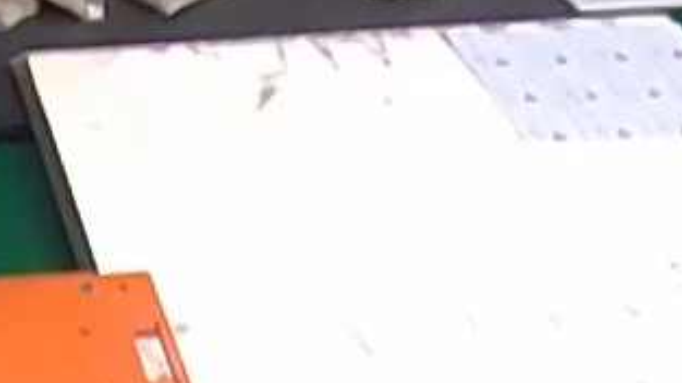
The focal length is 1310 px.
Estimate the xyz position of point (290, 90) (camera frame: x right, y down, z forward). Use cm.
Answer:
(-3.2, -6.4, 83.6)

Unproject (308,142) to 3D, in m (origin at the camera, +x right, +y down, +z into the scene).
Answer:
(-0.020, -0.030, 0.795)

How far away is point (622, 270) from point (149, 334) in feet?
0.956

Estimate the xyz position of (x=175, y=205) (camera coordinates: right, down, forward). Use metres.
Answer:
(-0.093, 0.008, 0.731)

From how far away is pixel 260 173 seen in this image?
2.517 feet

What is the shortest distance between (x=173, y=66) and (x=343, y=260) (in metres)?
0.211

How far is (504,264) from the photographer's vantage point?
0.722 meters

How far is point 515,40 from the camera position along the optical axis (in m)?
0.931

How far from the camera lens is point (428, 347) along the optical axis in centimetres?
66.5

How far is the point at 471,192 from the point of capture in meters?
0.769

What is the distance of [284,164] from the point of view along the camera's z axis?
0.777m

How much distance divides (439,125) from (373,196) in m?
0.087

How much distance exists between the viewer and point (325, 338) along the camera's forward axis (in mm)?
657

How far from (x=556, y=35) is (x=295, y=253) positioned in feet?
1.083

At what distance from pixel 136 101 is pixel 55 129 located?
0.059m

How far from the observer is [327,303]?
0.678 m

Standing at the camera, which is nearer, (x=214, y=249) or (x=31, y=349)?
(x=31, y=349)

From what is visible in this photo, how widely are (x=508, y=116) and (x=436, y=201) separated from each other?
11.0cm

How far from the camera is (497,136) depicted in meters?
0.820
